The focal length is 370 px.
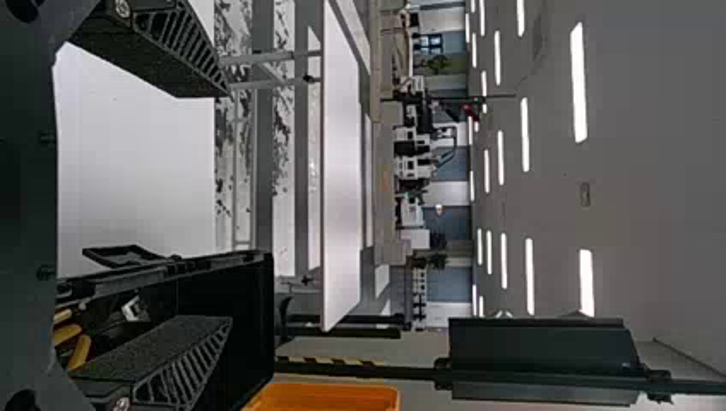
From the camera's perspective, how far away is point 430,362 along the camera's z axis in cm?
248.0

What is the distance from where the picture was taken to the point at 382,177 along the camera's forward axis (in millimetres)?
7115

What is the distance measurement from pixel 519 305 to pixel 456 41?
7080 mm

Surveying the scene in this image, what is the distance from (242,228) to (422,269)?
1024.0cm

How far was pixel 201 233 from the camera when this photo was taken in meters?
0.592

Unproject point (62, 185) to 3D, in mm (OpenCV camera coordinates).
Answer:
(-311, -18, 374)

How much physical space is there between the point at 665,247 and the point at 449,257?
919.8cm

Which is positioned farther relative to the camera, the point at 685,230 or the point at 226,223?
the point at 685,230

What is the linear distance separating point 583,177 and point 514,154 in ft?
10.521

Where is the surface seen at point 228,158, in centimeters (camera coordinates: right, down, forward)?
(-76.9, -25.0, 203.7)

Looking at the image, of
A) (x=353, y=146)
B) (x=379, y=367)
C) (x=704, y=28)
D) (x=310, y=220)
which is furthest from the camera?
(x=310, y=220)

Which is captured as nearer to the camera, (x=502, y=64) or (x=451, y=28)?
(x=502, y=64)

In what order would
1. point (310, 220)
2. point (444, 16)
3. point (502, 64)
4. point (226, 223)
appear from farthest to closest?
1. point (444, 16)
2. point (502, 64)
3. point (310, 220)
4. point (226, 223)

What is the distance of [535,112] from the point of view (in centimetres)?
568.3

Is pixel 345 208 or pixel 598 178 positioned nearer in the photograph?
pixel 345 208

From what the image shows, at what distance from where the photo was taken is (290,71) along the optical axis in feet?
9.625

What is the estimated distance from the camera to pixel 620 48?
3.149 m

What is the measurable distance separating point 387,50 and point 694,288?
6.385 metres

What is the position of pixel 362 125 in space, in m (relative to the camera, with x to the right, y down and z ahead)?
(-0.104, -1.209, 5.768)

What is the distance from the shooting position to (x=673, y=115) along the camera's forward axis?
2.473m

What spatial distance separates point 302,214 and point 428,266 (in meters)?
9.214

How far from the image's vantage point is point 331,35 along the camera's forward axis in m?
1.399

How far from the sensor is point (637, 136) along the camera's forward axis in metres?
2.902
